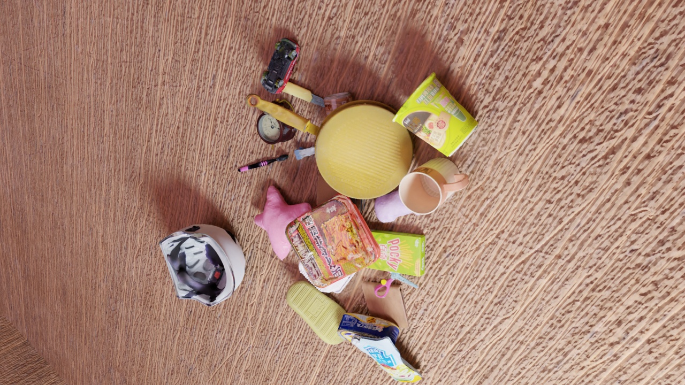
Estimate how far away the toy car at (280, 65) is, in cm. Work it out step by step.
Opposite edges: (291, 40), (269, 92)
Real size ~ 12.2 cm
Apparent size = sqrt((291 - 269)**2 + (92 - 40)**2) = 56 px
Focal length ~ 490 px
Distance = focal length * real size / apparent size = 490 * 12.2 / 56 = 106.8 cm
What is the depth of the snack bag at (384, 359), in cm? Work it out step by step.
Opposite edges: (356, 335), (412, 382)
Real size ~ 16.9 cm
Apparent size = sqrt((412 - 356)**2 + (382 - 335)**2) = 73 px
Distance = focal length * real size / apparent size = 490 * 16.9 / 73 = 113.4 cm
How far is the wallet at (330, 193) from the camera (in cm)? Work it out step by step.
Opposite edges: (316, 194), (363, 200)
Real size ~ 10.6 cm
Apparent size = sqrt((363 - 316)**2 + (200 - 194)**2) = 47 px
Distance = focal length * real size / apparent size = 490 * 10.6 / 47 = 110.5 cm
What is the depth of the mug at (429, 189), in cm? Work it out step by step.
Opposite edges: (404, 205), (456, 165)
Real size ~ 12.2 cm
Apparent size = sqrt((456 - 404)**2 + (205 - 165)**2) = 66 px
Distance = focal length * real size / apparent size = 490 * 12.2 / 66 = 90.6 cm
